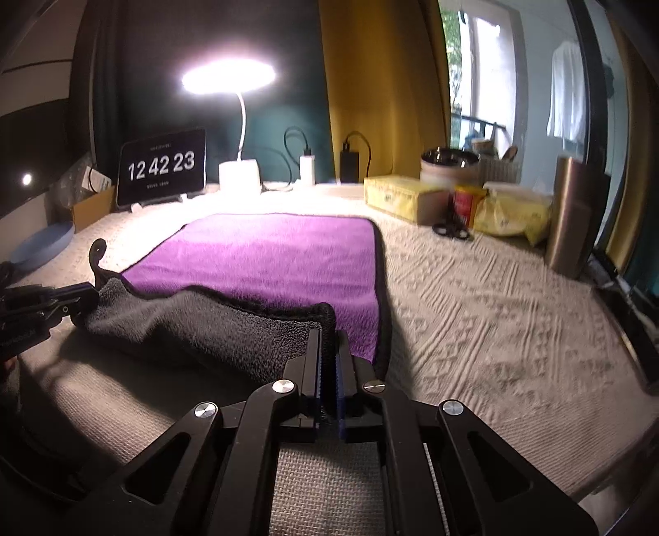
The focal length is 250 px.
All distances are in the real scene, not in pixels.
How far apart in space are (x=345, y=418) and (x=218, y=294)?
13.3cm

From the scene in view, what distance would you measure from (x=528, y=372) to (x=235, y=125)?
2.208ft

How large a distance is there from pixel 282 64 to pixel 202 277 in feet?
1.607

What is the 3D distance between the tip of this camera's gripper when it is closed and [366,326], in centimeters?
4.1

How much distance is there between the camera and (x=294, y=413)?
7.0cm

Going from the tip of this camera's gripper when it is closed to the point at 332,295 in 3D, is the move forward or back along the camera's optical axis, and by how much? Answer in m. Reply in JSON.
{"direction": "forward", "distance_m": 0.082}

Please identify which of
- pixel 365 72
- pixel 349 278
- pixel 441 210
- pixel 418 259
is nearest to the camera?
pixel 349 278

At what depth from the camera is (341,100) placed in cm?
46.8

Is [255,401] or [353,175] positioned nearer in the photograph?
[255,401]

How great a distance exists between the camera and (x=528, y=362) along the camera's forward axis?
13.5 cm

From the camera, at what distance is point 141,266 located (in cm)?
25.3

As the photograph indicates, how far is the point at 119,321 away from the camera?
144mm

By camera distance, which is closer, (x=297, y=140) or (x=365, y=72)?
(x=365, y=72)

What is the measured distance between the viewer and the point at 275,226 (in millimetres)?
355

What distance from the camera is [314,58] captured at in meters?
0.410

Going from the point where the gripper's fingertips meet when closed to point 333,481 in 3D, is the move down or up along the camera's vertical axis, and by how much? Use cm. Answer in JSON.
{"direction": "down", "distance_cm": 6.3}

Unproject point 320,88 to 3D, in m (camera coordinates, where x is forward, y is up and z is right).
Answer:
(0.454, 0.398, -0.012)

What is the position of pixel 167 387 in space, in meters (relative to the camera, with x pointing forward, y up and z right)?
(0.129, -0.077, -0.104)

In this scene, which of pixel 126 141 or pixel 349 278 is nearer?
pixel 349 278

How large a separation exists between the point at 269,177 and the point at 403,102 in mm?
351

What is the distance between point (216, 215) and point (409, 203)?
1.059ft

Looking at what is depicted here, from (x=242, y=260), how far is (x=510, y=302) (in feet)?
0.927

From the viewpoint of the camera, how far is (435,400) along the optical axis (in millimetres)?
126

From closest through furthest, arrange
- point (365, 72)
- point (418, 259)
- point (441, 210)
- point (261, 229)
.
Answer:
point (418, 259), point (261, 229), point (441, 210), point (365, 72)

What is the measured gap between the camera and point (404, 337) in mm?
174

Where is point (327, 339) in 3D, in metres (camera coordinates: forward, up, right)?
(0.125, -0.035, 0.001)

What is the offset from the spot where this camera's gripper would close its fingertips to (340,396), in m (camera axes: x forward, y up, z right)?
(-0.055, -0.004, 0.003)
